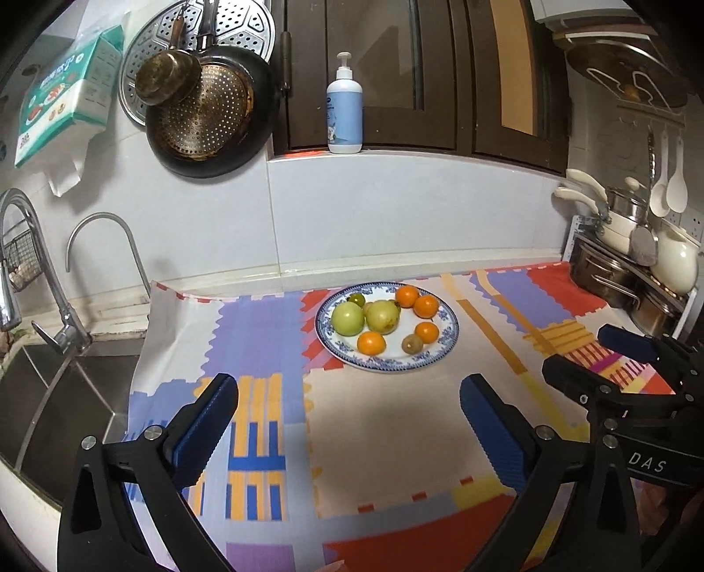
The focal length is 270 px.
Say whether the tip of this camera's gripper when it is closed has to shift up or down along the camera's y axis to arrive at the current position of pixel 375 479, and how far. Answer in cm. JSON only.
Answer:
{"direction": "down", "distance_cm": 13.6}

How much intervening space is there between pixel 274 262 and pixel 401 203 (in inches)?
9.91

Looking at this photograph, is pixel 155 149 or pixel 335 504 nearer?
pixel 335 504

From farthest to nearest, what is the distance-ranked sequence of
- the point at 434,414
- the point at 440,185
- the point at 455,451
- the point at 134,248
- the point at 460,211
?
1. the point at 460,211
2. the point at 440,185
3. the point at 134,248
4. the point at 434,414
5. the point at 455,451

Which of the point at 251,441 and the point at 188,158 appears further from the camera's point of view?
the point at 188,158

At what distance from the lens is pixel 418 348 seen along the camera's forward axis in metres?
0.351

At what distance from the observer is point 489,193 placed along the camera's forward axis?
46.5 centimetres

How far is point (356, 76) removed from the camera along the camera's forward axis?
1.266 feet

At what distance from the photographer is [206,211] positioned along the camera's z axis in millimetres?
400

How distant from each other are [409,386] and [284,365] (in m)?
0.165

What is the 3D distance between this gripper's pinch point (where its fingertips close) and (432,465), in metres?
0.179

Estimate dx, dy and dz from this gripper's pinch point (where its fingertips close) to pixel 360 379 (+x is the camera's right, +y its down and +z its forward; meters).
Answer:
(0.014, 0.065, 0.197)

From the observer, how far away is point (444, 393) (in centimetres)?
30.0

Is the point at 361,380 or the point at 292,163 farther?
the point at 292,163

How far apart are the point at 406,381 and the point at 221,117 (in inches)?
17.36

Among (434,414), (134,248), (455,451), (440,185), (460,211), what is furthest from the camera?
(460,211)

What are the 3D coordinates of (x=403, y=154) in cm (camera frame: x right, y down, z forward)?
(9.6, -25.6, 42.3)

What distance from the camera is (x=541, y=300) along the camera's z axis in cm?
46.2

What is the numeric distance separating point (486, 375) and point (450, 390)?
0.203ft

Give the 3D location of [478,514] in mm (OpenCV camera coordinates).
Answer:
(119, 197, 168)

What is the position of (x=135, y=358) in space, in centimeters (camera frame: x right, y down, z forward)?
(-39.1, 10.8, 37.3)

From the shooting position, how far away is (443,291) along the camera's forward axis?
495 mm

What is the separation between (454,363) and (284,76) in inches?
21.14

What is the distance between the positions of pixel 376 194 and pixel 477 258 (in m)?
0.260

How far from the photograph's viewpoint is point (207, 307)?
45.2 centimetres

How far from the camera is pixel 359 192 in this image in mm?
432

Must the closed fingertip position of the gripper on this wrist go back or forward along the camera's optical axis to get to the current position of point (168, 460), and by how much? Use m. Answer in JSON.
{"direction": "back", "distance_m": 0.075}
